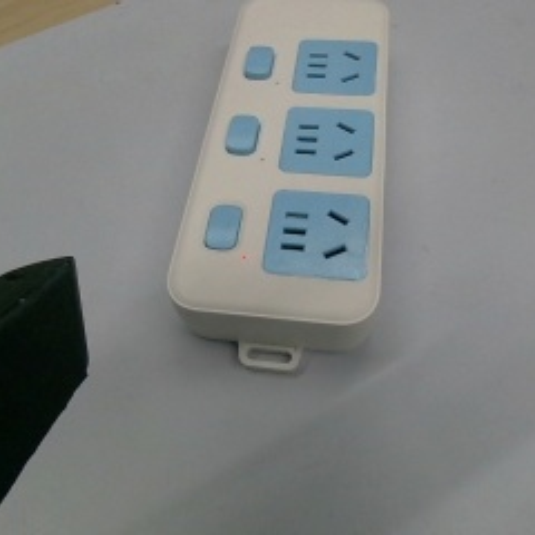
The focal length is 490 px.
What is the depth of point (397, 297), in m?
0.184
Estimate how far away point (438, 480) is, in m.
0.153
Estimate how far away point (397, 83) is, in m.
0.239
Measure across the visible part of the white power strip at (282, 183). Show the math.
True size ≈ 6.9 cm
Opposite edges: (192, 180), (381, 188)
Size in pixels = sqrt((381 - 192)^2 + (188 - 180)^2) = 189 px
